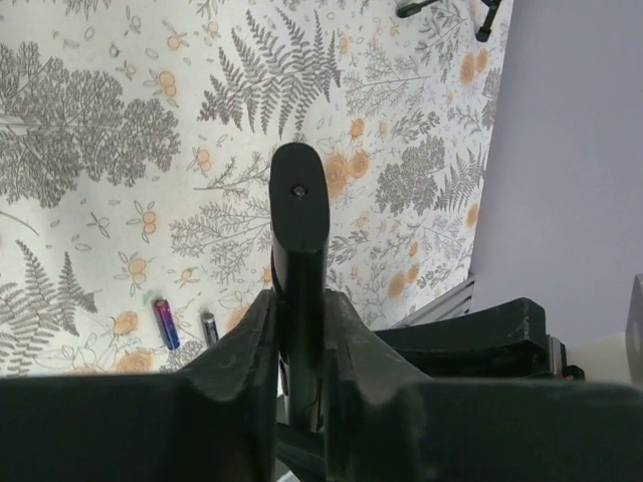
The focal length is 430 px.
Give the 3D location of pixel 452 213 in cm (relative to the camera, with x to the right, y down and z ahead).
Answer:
(20.0, -4.2, 66.3)

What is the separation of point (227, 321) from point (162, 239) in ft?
0.351

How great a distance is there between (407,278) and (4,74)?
503mm

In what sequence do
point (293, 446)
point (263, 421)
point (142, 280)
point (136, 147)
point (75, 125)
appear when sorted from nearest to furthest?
1. point (263, 421)
2. point (293, 446)
3. point (75, 125)
4. point (136, 147)
5. point (142, 280)

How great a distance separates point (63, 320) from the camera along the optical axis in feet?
0.924

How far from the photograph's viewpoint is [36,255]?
0.260 m

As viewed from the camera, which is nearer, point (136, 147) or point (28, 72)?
point (28, 72)

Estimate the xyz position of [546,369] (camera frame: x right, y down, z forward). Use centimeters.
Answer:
(8.8, 5.0, 16.9)

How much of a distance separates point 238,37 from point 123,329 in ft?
0.767

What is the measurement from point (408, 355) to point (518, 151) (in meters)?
0.605

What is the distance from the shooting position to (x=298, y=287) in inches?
4.36

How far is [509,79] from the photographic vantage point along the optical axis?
0.672 meters

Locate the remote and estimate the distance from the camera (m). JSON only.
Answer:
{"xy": [298, 216], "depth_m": 0.106}

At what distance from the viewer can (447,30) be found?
1.705 feet

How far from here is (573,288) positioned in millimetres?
683

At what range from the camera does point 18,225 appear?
24.9 cm

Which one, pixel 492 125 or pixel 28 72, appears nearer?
pixel 28 72

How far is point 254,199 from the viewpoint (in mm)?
373
